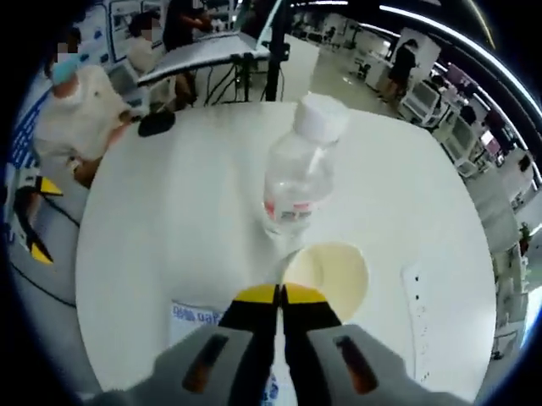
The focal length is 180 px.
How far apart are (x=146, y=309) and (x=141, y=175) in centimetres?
22.4

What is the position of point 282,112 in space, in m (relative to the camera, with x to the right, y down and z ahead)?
(0.010, -0.217, 0.378)

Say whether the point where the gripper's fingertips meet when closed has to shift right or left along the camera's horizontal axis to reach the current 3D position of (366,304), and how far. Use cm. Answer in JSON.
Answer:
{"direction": "right", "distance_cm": 11.1}

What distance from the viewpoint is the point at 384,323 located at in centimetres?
18.2

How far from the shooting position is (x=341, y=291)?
0.432 ft

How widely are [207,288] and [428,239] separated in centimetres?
40.5

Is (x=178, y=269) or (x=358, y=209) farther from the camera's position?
(x=358, y=209)

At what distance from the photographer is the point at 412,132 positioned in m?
0.486

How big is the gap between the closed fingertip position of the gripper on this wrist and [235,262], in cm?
10.3

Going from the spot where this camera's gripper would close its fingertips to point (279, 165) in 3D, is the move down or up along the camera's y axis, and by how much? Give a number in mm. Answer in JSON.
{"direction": "up", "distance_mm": 85}

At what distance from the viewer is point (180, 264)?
0.631 feet

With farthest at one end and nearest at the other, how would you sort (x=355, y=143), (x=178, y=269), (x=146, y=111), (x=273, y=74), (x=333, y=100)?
(x=146, y=111) > (x=273, y=74) > (x=355, y=143) > (x=178, y=269) > (x=333, y=100)

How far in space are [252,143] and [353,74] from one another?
14.968ft

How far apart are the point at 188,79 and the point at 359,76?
12.607 feet

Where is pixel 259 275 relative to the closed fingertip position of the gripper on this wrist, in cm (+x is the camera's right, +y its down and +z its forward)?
(-3.4, 3.0, 7.5)

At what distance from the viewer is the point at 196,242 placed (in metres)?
0.210

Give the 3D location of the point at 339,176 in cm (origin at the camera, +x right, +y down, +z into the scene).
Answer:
(10.8, -5.1, 30.0)

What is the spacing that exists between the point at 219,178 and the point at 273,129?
15.9 centimetres

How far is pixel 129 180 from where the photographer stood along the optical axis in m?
0.237

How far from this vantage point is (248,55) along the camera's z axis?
0.239 m

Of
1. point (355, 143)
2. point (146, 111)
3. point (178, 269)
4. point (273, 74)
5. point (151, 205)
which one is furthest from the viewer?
point (146, 111)

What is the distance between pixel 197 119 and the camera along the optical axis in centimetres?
33.4

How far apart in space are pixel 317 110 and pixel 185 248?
214 mm

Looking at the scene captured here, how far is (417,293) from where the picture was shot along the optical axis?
0.206 m

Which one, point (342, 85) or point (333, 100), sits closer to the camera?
point (333, 100)

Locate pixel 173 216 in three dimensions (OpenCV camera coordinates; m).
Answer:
(-0.150, 0.016, 0.222)

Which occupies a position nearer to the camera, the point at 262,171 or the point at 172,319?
the point at 172,319
